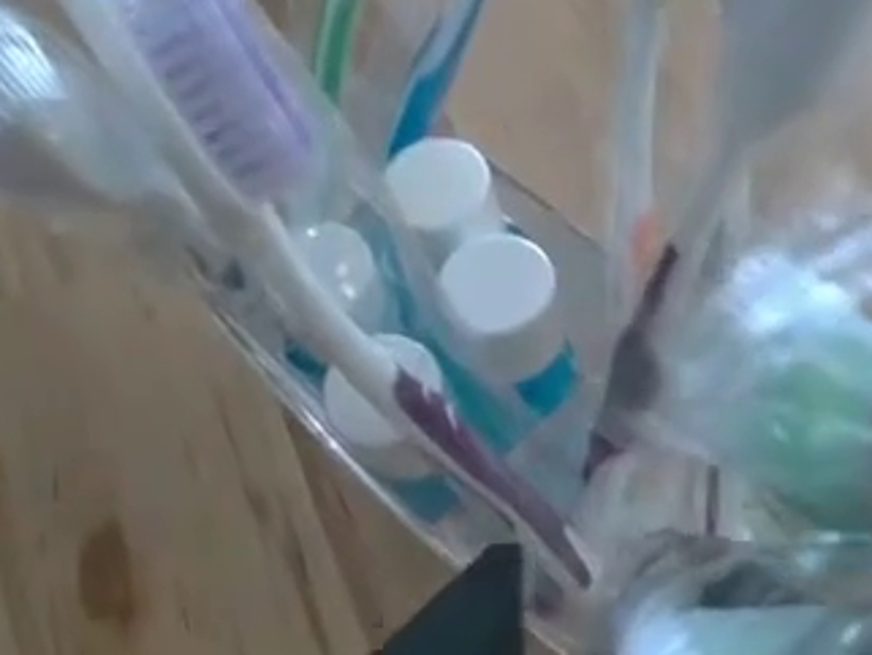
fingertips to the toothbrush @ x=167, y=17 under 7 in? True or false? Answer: True
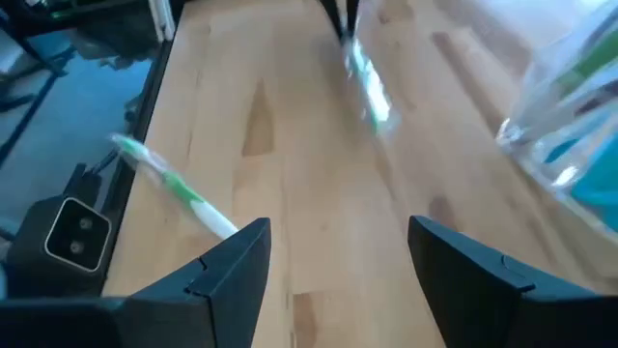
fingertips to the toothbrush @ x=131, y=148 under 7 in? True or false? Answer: False
